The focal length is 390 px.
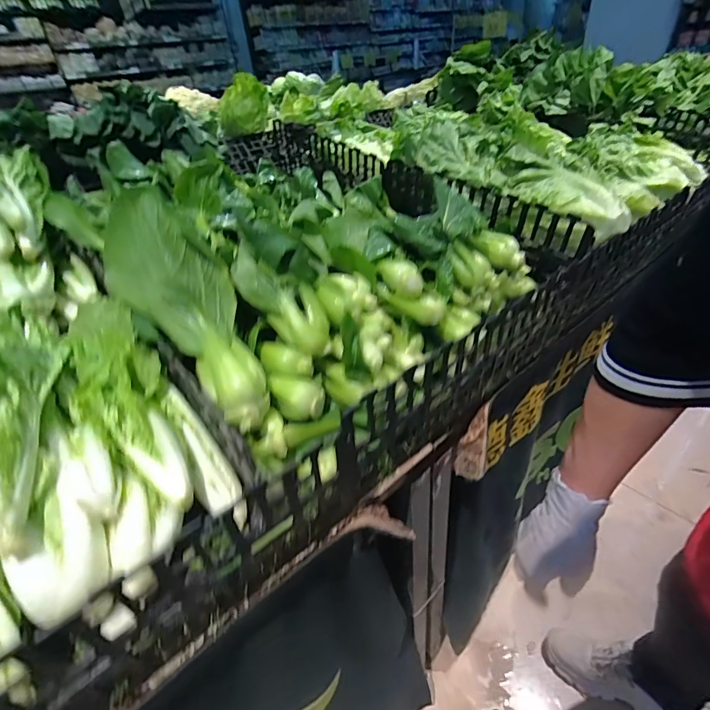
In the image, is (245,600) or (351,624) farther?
(351,624)

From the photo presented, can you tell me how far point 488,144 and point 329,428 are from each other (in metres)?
0.572

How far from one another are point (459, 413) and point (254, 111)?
2.914ft

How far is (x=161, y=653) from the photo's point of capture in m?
0.263

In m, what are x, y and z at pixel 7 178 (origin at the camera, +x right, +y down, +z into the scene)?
(-0.392, -0.198, 0.442)

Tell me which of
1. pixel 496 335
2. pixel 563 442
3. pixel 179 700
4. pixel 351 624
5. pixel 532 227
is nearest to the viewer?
pixel 179 700

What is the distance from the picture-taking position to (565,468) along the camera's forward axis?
0.398 m

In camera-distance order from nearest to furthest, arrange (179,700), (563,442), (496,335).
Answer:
(179,700) → (496,335) → (563,442)

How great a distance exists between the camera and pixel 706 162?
77.5 centimetres

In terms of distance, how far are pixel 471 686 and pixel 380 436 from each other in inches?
31.26

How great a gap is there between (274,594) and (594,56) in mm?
1187

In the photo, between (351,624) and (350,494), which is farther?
(351,624)

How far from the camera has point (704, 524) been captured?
49.1 centimetres

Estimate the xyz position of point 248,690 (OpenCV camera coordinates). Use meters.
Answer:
(-0.098, 0.311, 0.364)

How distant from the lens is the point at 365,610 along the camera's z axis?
0.453 metres

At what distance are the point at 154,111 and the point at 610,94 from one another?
97.4 centimetres

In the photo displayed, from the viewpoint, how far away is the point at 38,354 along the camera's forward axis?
31.2 cm

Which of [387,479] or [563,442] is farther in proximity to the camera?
[563,442]

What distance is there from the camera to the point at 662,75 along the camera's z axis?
1317 mm

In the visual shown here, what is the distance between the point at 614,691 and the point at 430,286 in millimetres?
898

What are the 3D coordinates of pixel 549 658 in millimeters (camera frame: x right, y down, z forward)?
(409, 636, 826)

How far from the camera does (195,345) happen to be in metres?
0.327

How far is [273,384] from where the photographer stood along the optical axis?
343 millimetres
